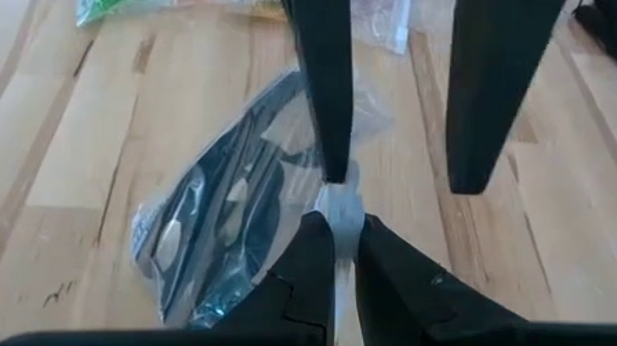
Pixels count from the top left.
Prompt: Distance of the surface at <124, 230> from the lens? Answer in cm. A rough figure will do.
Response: 25cm

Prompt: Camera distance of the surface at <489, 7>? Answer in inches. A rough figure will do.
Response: 3in

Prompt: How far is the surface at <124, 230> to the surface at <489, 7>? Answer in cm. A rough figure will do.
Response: 22cm

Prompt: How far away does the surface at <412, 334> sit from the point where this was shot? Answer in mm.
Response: 66mm

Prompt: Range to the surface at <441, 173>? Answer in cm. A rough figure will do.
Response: 30cm

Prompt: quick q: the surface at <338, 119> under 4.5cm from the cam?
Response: no

